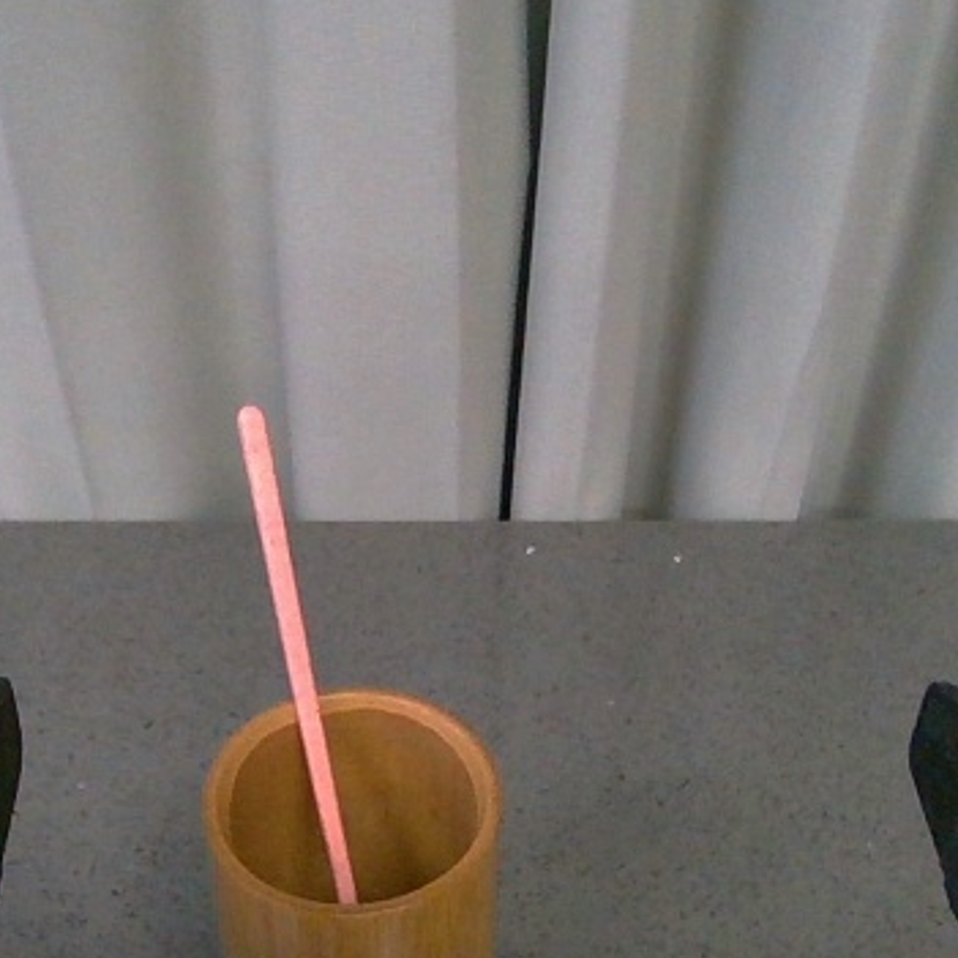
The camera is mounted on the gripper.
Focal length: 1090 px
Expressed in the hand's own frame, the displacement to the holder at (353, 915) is 0.8 cm left, 15.1 cm down and 9.3 cm forward.
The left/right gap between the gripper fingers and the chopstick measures 2.7 cm left.
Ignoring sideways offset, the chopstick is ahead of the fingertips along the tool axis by 17.1 cm.
